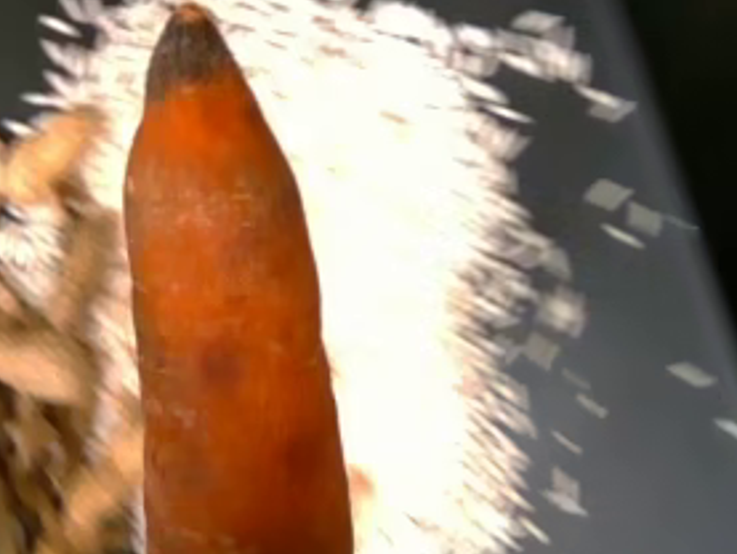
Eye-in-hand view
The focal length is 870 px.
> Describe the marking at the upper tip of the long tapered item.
A dark, blackish-brown patch
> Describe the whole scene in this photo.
A long orange object that looks like a carrot lies in front of a bright pile of white, rice-like grains on a dark grey surface. Loose grains are scattered to the right of the pile, and blurry tan and brown pieces are clustered at the left.
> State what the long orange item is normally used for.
It looks like a carrot, which is normally eaten as food.
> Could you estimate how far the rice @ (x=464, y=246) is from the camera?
7.7 in.
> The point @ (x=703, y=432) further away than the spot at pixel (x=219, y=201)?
Yes.
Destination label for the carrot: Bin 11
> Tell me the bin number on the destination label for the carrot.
The carrot should go to bin 11.
